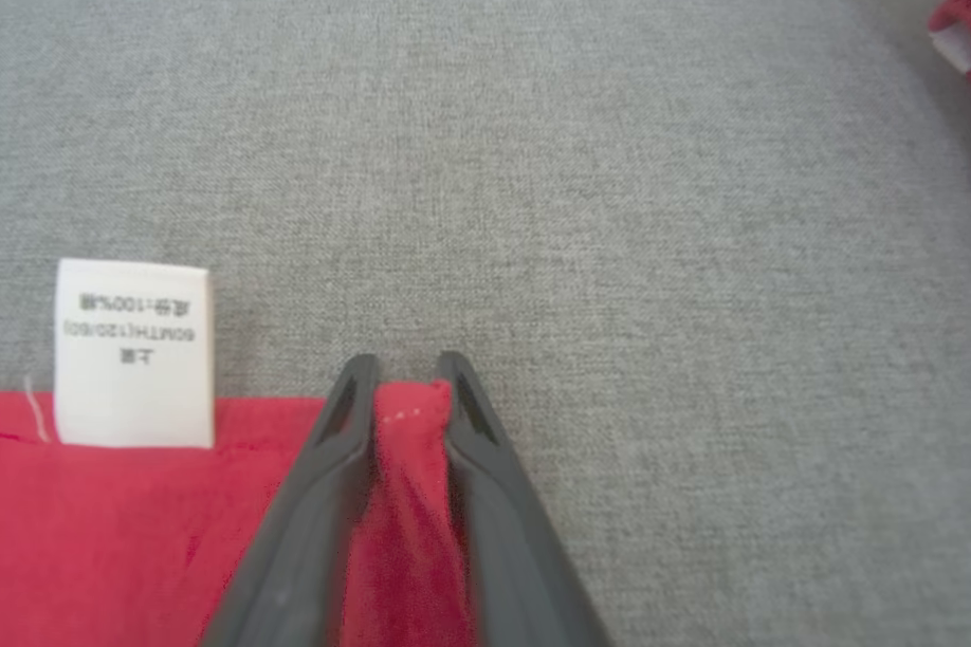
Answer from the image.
Any idea how wide the white label at [134, 306] is?
Roughly 0.026 m
